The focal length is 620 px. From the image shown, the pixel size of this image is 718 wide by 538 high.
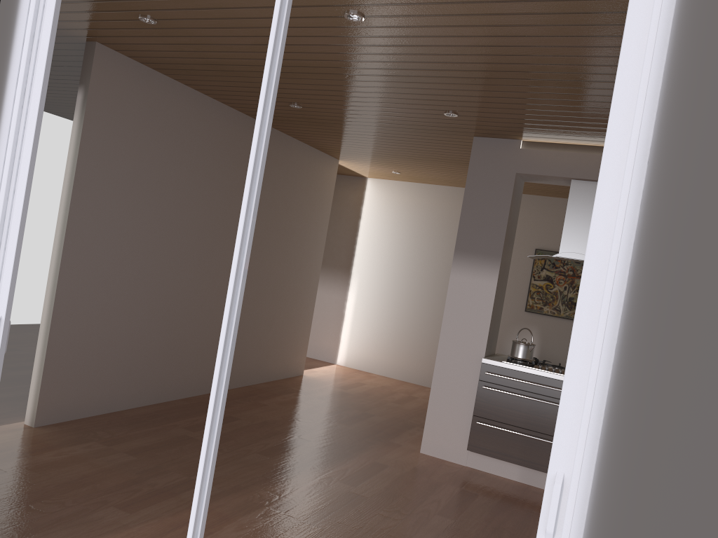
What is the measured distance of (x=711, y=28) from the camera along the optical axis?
1.45 metres

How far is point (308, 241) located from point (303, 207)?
444 mm

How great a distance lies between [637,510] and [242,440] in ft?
12.3

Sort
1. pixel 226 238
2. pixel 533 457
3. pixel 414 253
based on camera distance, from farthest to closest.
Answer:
pixel 414 253, pixel 226 238, pixel 533 457

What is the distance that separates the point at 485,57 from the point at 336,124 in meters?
2.48

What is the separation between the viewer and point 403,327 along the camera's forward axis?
27.8ft

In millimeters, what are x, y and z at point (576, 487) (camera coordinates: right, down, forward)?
(534, 539, 1529)

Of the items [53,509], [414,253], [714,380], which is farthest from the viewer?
[414,253]

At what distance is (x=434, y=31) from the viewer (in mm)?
3085

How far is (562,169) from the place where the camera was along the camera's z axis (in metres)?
4.90

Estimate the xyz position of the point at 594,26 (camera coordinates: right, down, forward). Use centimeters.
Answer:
(104, -106, 273)

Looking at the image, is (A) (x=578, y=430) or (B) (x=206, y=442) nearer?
(A) (x=578, y=430)

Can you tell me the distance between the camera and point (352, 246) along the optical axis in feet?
29.1

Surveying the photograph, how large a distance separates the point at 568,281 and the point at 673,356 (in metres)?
6.45

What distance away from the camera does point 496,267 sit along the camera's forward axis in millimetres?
5068

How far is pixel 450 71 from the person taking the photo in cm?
365

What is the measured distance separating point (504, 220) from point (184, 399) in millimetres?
3254

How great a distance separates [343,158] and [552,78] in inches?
167

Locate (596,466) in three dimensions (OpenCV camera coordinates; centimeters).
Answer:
(57, 47, 149)

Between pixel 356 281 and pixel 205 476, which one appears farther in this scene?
pixel 356 281

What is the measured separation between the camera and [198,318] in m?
5.72

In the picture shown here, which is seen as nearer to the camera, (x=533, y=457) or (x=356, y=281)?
(x=533, y=457)

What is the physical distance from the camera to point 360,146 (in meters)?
6.54
